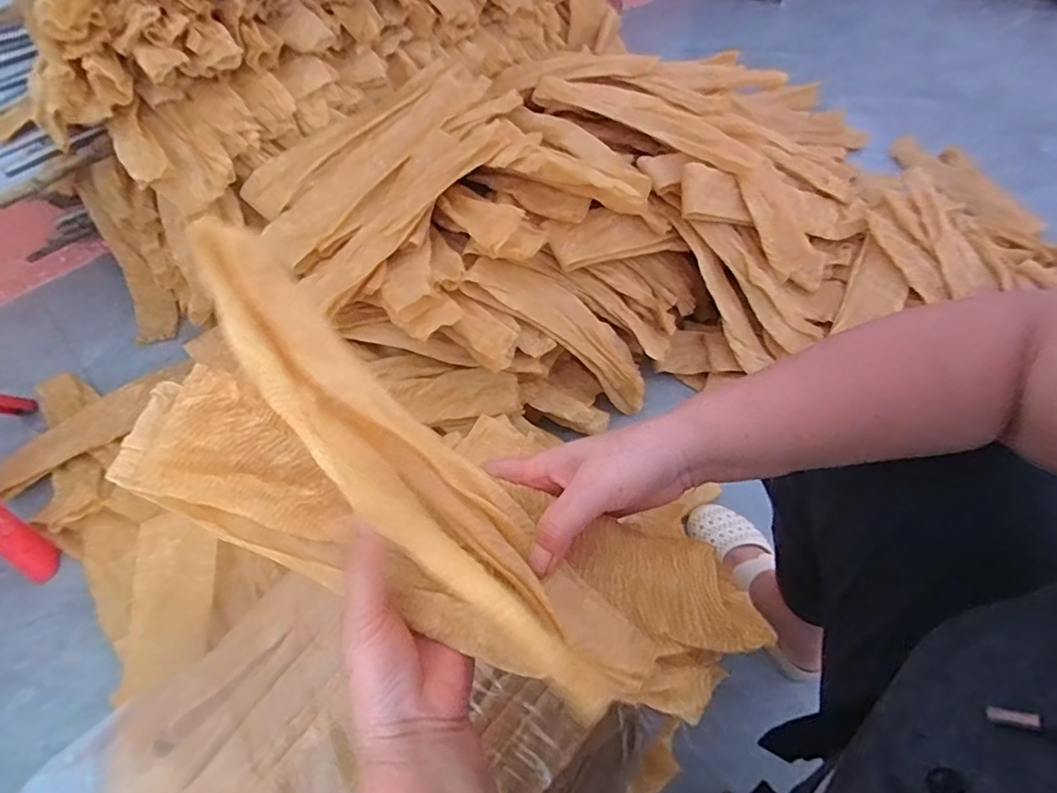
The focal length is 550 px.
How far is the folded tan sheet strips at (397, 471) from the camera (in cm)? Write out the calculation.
Edges: (201, 364), (757, 649)
Physical span ≈ 34.9 cm
Span in pixels = √((757 − 201)² + (649 − 364)²) = 625 px
Depth = focal length × physical span / span in pixels = 550 × 34.9 / 625 = 30.7 cm
